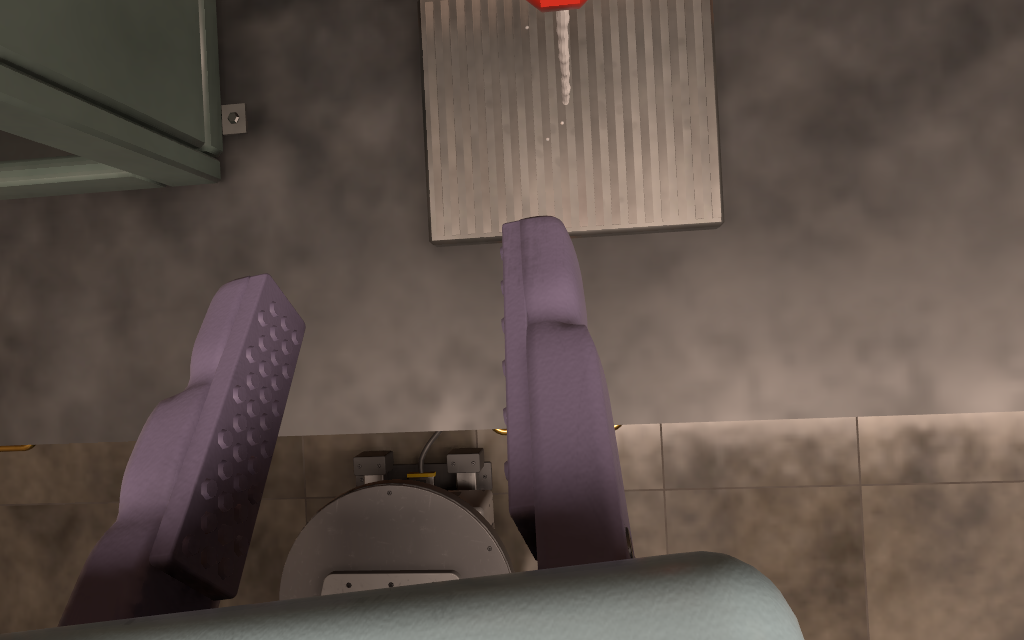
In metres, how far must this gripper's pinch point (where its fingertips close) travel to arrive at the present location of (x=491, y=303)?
0.381

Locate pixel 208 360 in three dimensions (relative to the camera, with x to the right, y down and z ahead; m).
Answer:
(-0.051, 0.007, 0.107)

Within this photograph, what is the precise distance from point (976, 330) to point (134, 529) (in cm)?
54.1

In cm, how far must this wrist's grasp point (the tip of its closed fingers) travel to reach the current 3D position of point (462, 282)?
38.6

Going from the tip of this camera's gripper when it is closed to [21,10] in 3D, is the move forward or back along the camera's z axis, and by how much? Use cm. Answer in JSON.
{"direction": "forward", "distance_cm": 21.4}

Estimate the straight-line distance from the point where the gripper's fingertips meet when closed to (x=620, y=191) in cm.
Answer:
36.9

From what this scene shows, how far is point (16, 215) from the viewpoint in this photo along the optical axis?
1.777 feet

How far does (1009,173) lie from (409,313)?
455 millimetres

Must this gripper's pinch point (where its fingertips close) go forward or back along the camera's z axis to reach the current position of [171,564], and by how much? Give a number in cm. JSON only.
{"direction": "back", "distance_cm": 3.4}

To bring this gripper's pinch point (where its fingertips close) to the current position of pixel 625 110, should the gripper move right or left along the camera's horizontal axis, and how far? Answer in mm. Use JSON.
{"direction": "right", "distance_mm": 84}

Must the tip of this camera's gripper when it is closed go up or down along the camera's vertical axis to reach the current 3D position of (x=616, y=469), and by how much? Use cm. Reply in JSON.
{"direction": "down", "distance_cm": 3.0}

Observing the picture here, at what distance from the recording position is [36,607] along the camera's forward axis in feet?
4.843

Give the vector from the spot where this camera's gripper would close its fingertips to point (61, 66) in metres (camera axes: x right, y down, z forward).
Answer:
(-0.252, -0.130, 0.238)

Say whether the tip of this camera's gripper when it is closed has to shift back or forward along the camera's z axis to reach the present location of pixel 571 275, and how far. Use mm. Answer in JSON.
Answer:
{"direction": "back", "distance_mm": 17}

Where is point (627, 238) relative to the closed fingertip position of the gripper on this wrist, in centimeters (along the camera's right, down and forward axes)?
(8.9, -5.1, 37.0)

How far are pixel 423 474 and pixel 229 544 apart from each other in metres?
1.300

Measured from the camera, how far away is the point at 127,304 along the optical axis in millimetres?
531

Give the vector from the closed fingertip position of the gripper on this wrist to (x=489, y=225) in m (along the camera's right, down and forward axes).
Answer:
(-0.016, -0.059, 0.360)

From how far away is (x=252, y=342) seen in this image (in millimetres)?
111

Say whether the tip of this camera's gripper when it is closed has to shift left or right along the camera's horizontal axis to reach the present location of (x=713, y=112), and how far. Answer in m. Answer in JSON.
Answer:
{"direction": "right", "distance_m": 0.147}
